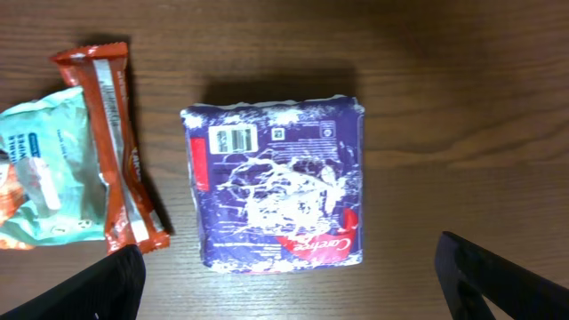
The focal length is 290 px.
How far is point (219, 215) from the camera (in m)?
0.202
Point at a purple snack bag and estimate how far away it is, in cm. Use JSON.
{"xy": [276, 155], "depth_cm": 19.3}
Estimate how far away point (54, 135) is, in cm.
20.5
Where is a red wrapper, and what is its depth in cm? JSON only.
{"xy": [92, 65], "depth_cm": 21.3}
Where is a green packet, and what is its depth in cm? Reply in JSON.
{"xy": [46, 137], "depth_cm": 20.4}
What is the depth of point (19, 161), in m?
0.202
